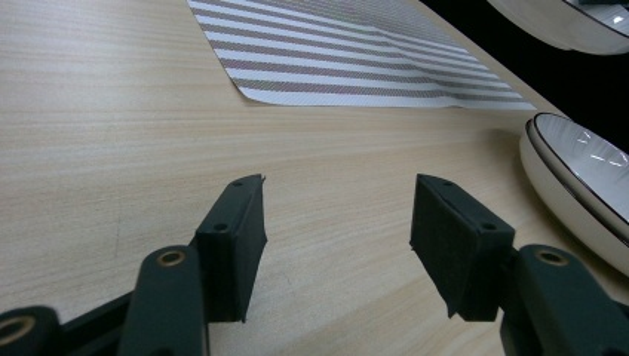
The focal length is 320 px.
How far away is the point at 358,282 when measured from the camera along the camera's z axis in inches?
5.56

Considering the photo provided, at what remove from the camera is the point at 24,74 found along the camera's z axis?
0.14 metres

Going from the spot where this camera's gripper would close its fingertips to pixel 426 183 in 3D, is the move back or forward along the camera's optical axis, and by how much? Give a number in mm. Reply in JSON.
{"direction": "back", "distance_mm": 19}

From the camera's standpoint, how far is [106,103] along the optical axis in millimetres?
150

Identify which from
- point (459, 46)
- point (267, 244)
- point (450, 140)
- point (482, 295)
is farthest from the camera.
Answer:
point (459, 46)

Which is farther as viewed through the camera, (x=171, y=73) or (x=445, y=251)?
(x=171, y=73)

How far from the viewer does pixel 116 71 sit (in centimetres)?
16.6

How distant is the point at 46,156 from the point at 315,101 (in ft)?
0.50

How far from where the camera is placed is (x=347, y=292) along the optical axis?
0.14m

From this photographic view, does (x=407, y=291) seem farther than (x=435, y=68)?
No

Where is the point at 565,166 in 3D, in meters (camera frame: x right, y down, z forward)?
(0.177, -0.008, 0.225)

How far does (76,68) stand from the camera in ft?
0.51

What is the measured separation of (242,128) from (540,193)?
0.22m

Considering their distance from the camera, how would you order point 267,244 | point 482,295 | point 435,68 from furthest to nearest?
point 435,68, point 267,244, point 482,295

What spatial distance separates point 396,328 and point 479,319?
65 millimetres

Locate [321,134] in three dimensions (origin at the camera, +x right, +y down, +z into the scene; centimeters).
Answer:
(0.4, -2.8, 20.3)

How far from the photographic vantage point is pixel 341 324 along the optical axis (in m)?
0.12

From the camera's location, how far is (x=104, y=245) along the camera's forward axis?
0.360 ft

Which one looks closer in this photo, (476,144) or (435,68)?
(476,144)

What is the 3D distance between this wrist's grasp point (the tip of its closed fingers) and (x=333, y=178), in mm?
67

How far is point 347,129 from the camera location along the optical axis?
0.22 metres

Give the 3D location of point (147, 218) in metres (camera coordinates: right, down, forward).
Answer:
(-0.063, 0.015, 0.122)

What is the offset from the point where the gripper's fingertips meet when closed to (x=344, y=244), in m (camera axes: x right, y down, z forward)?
(0.005, 0.024, 0.039)

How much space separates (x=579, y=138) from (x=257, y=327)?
1.179 ft

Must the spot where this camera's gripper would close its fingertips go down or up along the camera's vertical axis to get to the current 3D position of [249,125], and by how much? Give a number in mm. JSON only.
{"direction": "up", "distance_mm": 37}

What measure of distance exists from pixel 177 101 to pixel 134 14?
0.284 feet

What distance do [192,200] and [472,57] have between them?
20.20 inches
